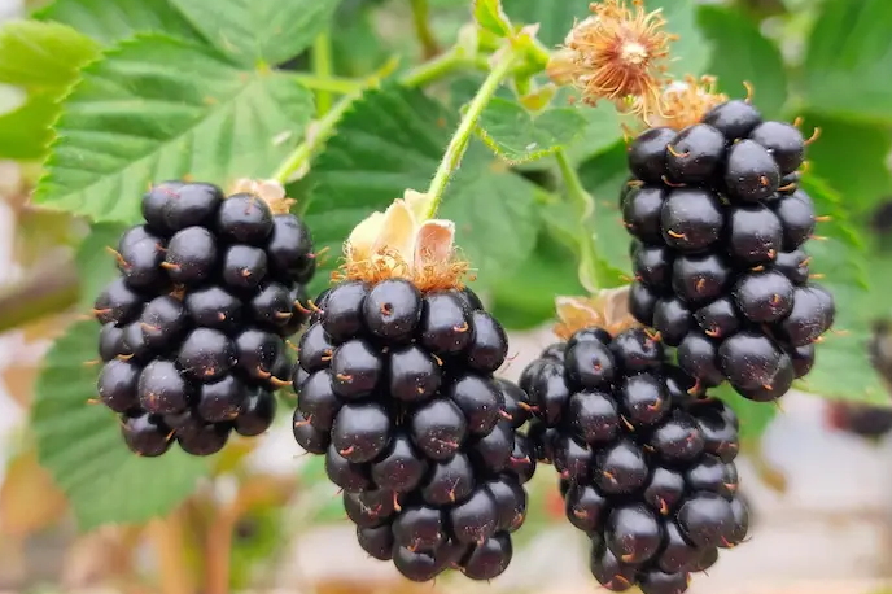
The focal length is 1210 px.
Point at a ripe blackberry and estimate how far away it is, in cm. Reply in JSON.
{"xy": [416, 413], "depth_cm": 10.9}
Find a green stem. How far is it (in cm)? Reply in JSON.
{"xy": [353, 96], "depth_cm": 15.0}
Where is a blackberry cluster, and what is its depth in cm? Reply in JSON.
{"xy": [727, 248], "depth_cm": 11.8}
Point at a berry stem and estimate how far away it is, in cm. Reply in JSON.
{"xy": [468, 127], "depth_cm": 12.0}
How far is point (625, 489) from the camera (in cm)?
11.8
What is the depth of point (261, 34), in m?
0.152
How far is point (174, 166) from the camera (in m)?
0.143
